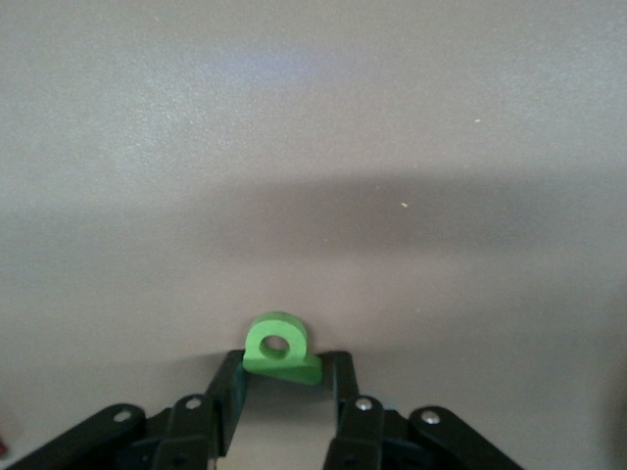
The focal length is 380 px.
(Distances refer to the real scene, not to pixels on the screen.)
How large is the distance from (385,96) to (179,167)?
8.0 cm

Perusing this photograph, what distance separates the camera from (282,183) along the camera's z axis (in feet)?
0.467

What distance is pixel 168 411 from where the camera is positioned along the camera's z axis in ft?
0.402

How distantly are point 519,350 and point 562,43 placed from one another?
11.8cm

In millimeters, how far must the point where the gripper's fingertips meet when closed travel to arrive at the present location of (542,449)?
116

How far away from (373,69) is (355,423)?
0.116 metres

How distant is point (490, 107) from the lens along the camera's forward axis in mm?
137

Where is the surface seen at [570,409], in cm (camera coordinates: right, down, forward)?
(11.0, 7.5, 16.2)

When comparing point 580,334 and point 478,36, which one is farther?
point 580,334

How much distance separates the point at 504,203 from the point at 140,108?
0.140 m

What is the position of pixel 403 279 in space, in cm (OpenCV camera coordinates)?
(3.4, 1.7, 15.0)

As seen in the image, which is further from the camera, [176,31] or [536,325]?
[536,325]

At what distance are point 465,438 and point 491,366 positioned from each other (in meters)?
0.067

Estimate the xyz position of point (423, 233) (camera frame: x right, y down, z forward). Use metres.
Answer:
(0.042, -0.001, 0.146)

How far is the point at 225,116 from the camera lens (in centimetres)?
13.7

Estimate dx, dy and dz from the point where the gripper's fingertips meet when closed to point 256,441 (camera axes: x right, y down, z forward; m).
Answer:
(-0.015, 0.029, 0.000)

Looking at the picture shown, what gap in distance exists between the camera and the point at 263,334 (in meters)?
0.147

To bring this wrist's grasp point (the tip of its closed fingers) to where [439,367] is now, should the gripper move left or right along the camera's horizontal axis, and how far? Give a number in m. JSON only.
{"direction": "right", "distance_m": 0.062}

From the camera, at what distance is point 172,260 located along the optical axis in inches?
5.82

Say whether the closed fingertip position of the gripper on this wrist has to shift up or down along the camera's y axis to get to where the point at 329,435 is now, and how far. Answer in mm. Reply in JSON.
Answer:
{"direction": "down", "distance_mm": 26}

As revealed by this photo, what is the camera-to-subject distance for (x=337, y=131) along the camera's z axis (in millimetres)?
139

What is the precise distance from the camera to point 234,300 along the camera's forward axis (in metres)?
0.151

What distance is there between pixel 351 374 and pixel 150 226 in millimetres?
94

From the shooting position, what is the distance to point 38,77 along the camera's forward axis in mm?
134

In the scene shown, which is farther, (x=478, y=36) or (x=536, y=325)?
(x=536, y=325)
